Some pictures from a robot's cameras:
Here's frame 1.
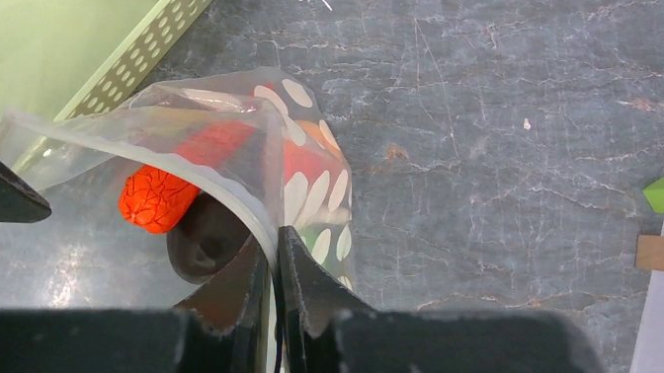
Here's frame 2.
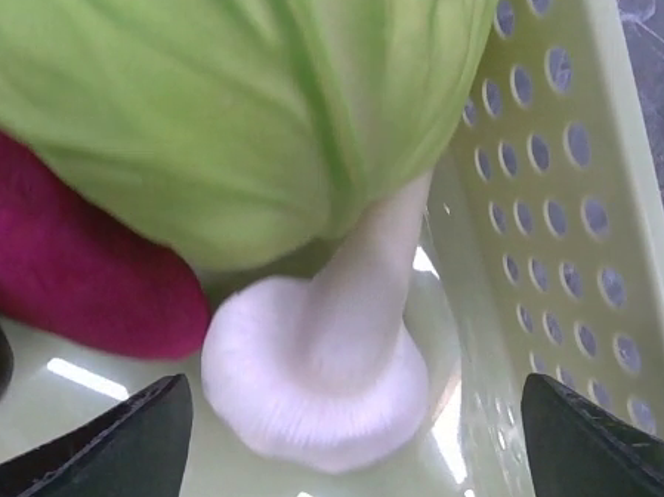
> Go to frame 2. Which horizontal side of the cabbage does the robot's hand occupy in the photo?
Right
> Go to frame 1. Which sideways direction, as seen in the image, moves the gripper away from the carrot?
Right
